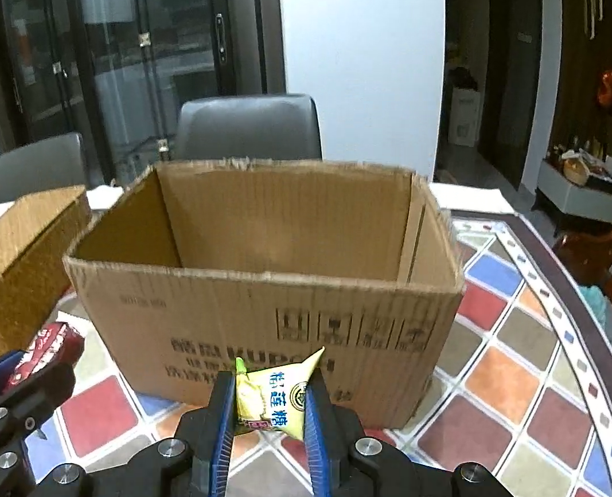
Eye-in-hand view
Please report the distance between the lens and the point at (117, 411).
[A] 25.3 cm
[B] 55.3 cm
A
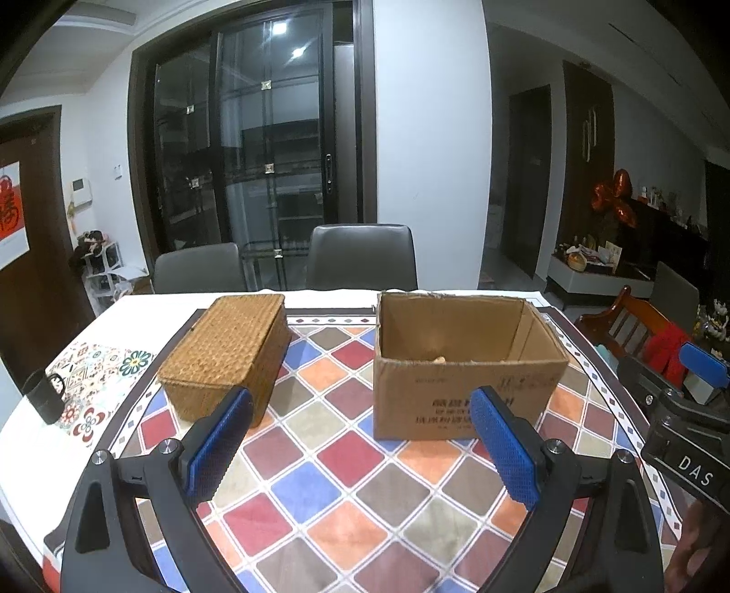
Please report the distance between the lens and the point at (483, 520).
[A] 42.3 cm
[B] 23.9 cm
B
